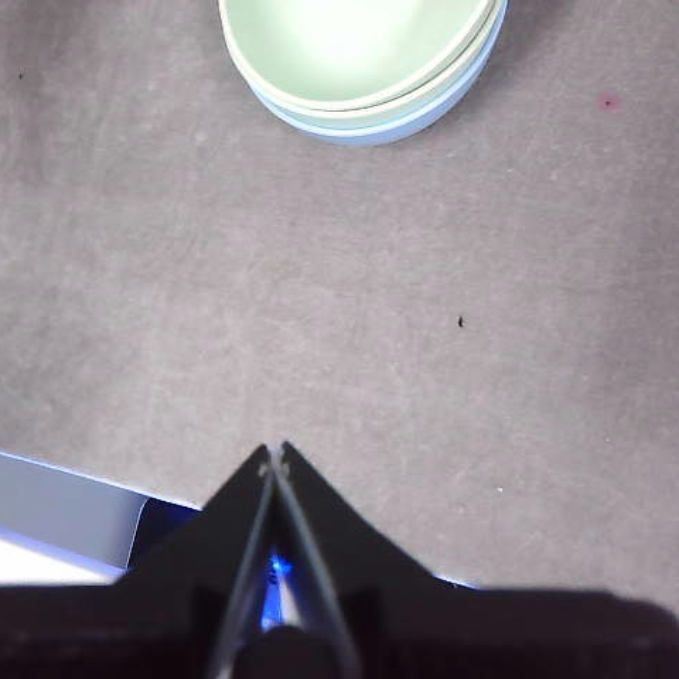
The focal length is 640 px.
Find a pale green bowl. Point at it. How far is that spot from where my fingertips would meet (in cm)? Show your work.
Where the fingertips would meet: at (275, 460), depth ≈ 13.4 cm
Pale green bowl: at (318, 55), depth ≈ 37.0 cm
Ahead = object depth - fingertip depth = 37.0 - 13.4 = 23.6 cm
Right of the fingertips ≈ 2.5 cm
Down from the fingertips ≈ -18.9 cm
Total distance = √(ahead² + right² + down²) = √(23.6² + 2.5² + (-18.9)²) = 30.3 cm
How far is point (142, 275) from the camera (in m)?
0.398
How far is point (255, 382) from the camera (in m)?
0.366
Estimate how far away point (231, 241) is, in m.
0.383
